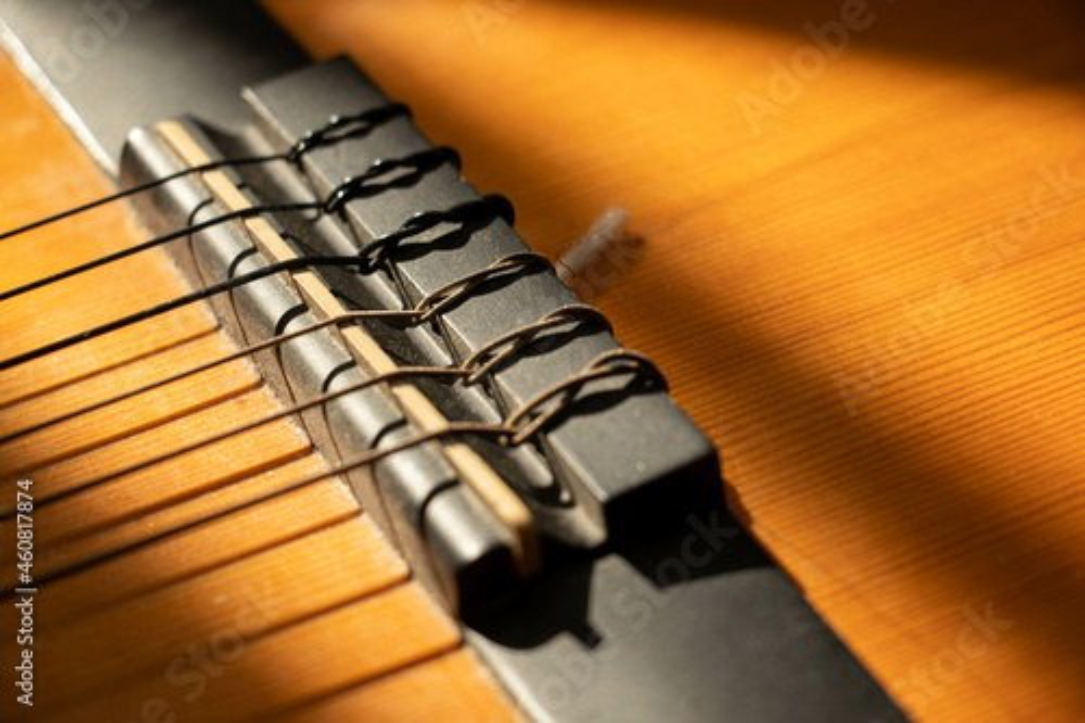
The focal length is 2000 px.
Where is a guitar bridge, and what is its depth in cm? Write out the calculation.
Pixel: (422, 307)
Edge pixels: (179, 120), (626, 537)
Size in pixels = √((626 − 179)² + (537 − 120)²) = 611 px
Actual size ≈ 7.6 cm
Distance from the camera = focal length × actual size ÷ size in pixels = 2000 × 7.6 ÷ 611 = 24.9 cm
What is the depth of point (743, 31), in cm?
32.2
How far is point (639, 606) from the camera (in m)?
0.22
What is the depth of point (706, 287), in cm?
27.2
